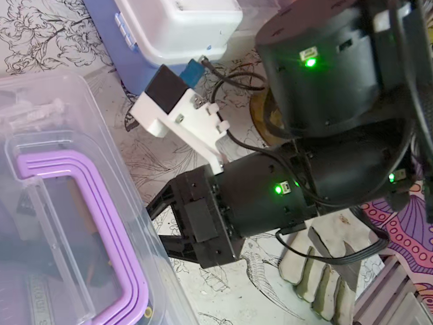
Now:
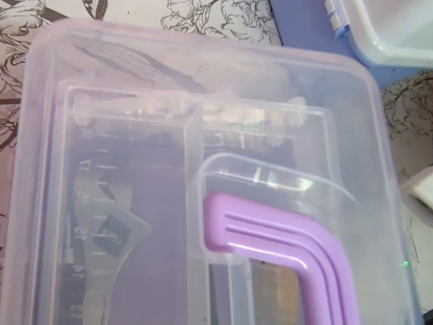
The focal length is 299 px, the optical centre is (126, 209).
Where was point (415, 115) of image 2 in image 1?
[232, 94]
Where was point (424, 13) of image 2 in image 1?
[174, 30]
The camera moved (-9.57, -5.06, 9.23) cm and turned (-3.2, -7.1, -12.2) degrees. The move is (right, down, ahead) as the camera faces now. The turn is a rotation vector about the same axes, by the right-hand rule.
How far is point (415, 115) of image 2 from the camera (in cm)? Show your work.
Match in image 1: (232, 94)
Lens distortion: small, but non-square pixels can throw off triangulation
Depth ≈ 39.9 cm
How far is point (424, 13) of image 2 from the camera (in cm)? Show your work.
Match in image 1: (174, 30)
Lens distortion: small, but non-square pixels can throw off triangulation
Depth ≈ 23.6 cm
